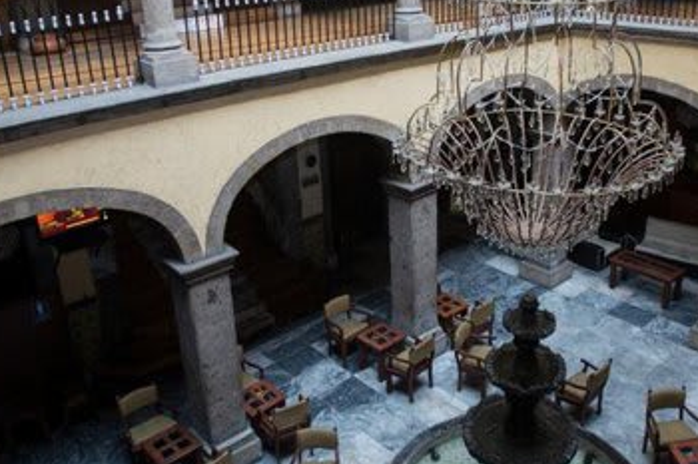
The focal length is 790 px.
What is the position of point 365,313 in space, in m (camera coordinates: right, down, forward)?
(0.27, 1.18, 11.59)

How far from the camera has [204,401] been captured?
834cm

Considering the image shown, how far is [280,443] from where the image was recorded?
875 centimetres

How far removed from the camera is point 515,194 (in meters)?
4.81

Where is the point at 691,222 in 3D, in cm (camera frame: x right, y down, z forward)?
(566, -17, 1267)

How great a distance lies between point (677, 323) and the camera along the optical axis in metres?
10.8

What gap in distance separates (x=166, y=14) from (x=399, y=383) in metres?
5.27

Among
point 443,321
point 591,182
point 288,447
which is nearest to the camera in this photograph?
point 591,182

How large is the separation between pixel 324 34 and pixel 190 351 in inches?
148

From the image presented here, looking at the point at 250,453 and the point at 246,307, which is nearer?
the point at 250,453

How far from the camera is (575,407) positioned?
8.94 metres

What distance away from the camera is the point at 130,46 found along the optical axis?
9071mm

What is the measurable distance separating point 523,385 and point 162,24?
14.4 ft

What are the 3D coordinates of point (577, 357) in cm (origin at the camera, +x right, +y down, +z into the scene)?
(298, 163, 1018)

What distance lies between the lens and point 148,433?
341 inches

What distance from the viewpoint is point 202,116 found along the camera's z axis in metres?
7.49

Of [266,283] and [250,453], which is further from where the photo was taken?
[266,283]

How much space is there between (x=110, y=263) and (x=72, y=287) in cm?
58

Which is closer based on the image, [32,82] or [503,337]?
[32,82]

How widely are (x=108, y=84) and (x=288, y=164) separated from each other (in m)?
5.53

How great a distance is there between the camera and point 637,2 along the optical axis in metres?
11.1

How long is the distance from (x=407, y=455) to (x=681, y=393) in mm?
2988

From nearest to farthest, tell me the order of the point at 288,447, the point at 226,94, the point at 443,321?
the point at 226,94, the point at 288,447, the point at 443,321
